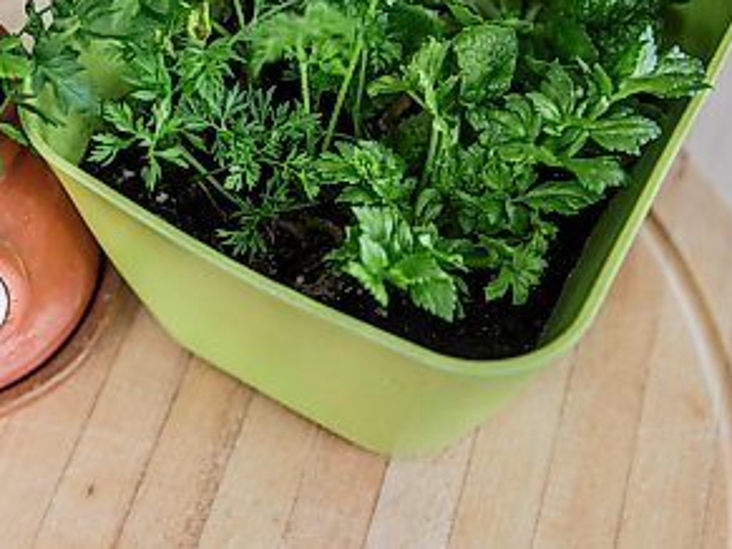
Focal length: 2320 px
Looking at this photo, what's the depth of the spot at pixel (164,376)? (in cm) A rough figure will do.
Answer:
93
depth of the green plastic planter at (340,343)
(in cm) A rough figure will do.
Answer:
81
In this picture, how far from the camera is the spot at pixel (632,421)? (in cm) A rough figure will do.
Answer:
91
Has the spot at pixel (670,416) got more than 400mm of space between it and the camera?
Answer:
yes
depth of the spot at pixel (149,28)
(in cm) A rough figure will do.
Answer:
82
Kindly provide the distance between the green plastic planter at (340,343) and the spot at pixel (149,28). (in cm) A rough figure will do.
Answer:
13
